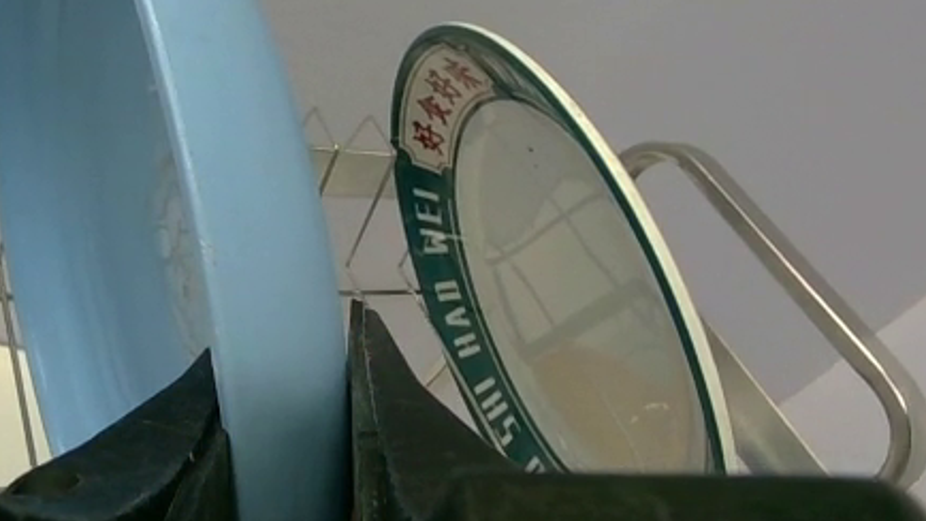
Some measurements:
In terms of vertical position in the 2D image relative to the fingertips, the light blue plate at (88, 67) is further up.
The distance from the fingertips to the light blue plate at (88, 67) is 11.5 centimeters.
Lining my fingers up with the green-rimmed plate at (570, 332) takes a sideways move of 8.2 centimeters right.
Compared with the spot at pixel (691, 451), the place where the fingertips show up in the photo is higher.
